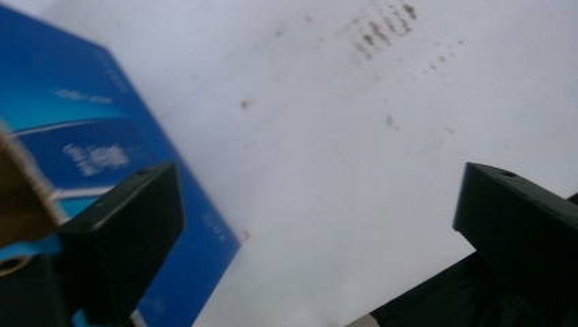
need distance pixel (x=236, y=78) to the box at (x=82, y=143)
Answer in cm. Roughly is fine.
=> ~15 cm
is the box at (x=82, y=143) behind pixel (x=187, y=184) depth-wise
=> no
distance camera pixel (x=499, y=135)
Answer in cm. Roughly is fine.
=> ~28 cm
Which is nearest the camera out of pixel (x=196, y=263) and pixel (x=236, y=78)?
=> pixel (x=196, y=263)
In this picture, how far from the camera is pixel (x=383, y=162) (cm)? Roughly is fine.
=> ~30 cm
